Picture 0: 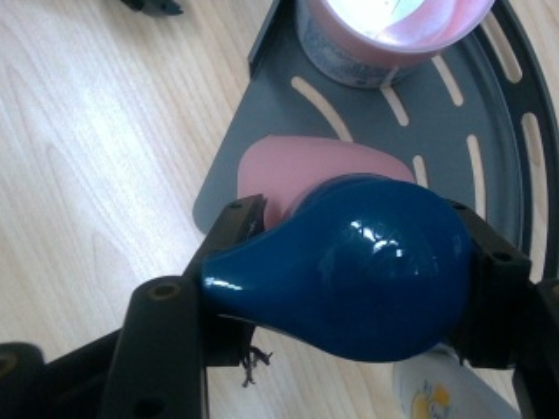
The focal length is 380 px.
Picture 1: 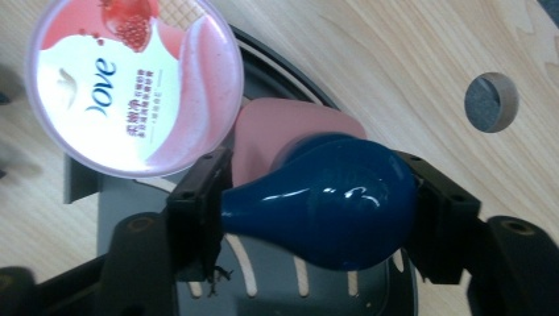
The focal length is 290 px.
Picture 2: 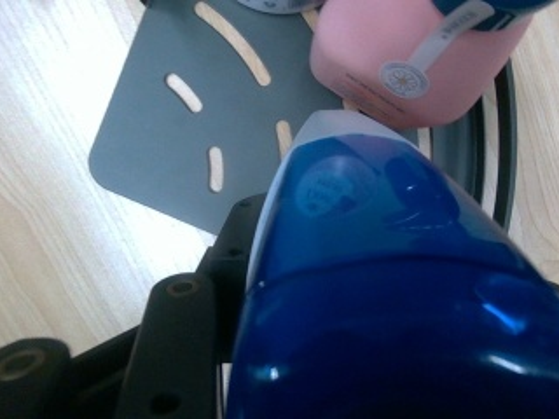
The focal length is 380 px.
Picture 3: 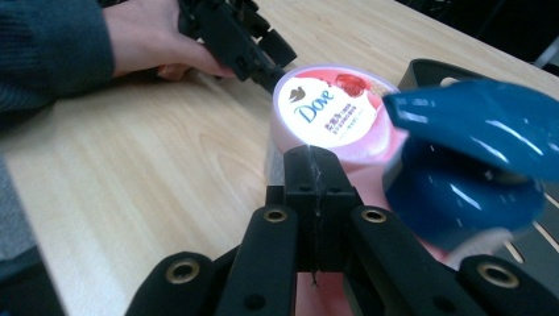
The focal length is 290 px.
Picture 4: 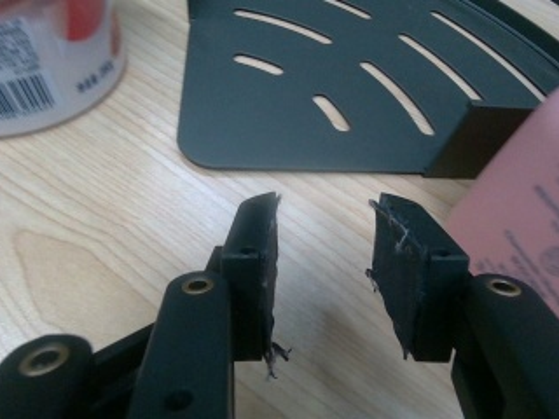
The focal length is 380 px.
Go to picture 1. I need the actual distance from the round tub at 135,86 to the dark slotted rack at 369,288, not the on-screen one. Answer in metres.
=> 0.220m.
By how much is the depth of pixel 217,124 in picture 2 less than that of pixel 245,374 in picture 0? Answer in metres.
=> 0.033m.
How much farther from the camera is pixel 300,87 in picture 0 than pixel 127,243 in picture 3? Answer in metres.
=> 0.063m.
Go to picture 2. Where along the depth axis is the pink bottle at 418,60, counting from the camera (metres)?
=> 0.117m.
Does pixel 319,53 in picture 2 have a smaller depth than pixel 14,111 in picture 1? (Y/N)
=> Y.
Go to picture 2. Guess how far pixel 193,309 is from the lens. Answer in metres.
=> 0.076m.
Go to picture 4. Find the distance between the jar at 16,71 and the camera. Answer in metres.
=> 0.135m.
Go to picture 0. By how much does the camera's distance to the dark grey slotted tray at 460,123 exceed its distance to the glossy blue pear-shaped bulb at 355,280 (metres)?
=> 0.171m.
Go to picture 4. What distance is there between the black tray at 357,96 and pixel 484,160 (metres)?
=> 0.064m.
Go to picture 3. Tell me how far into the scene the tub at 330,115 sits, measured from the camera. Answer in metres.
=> 0.175m.
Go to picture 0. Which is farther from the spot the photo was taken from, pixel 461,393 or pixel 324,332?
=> Pixel 461,393.
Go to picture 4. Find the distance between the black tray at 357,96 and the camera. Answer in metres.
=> 0.181m.
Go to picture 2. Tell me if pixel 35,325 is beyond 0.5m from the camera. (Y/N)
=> N.
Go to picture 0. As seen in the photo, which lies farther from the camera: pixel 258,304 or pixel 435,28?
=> Pixel 435,28.
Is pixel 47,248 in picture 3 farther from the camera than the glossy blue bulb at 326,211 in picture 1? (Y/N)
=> Y.
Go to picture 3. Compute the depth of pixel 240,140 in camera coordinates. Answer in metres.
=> 0.247m.
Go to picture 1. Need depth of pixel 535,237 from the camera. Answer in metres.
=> 0.063m.
